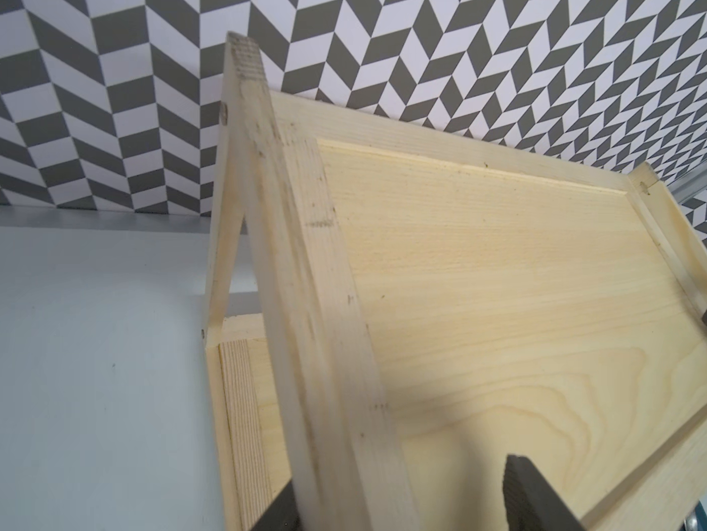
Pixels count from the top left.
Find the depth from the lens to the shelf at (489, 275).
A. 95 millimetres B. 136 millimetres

B

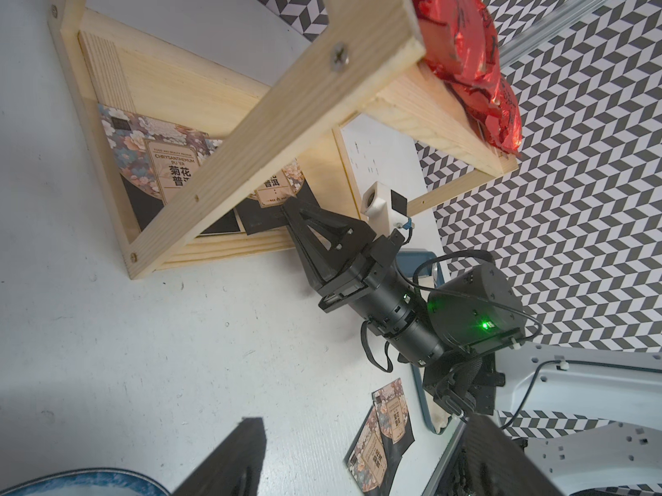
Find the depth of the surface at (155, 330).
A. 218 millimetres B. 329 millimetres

A

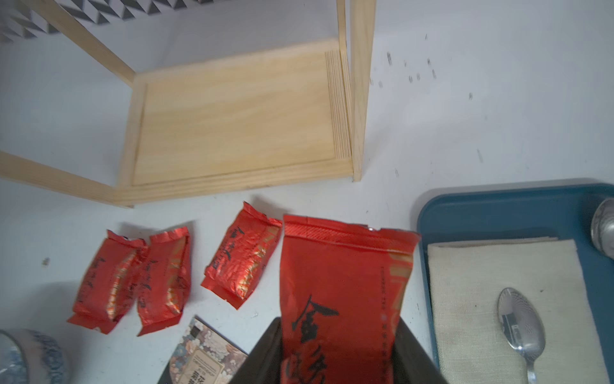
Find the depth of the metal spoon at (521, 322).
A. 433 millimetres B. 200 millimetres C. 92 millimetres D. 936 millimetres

B

